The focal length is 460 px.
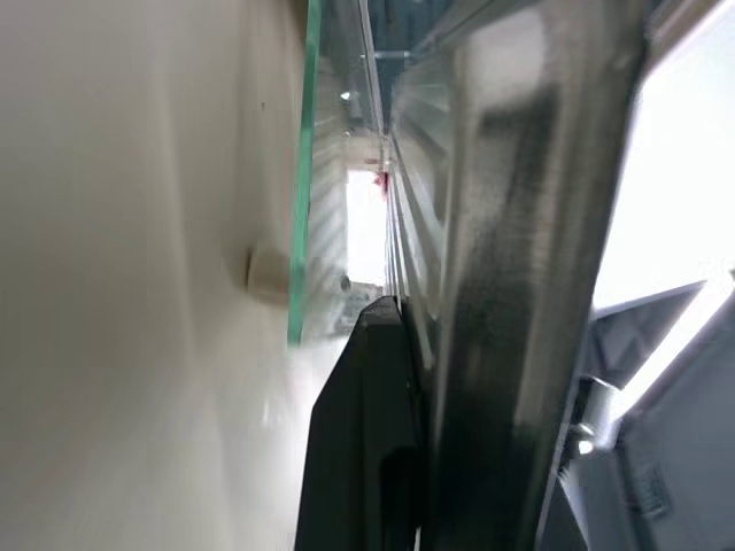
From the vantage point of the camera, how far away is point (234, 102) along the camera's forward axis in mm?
137

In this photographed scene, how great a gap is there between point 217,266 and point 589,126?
0.351ft

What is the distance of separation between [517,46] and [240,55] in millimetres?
122

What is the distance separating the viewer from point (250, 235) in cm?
14.8

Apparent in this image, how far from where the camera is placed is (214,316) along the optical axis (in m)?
0.13

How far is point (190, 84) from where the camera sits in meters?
0.11

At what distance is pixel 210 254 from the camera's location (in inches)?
4.89

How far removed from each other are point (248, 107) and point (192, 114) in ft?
0.12

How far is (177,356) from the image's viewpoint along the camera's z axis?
109mm

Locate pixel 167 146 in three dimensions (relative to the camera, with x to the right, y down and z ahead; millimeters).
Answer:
(-46, -30, 104)

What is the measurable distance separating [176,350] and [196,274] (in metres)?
0.02

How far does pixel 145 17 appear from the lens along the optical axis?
0.312 feet

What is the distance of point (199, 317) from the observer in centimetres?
11.9

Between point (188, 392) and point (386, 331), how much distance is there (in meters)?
0.07

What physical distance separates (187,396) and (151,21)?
3.44 inches

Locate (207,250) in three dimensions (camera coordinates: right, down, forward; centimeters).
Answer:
(-4.3, -0.7, 12.2)

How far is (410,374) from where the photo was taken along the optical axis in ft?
0.21

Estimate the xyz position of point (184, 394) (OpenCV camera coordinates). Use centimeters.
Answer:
(-4.5, 2.9, 11.2)
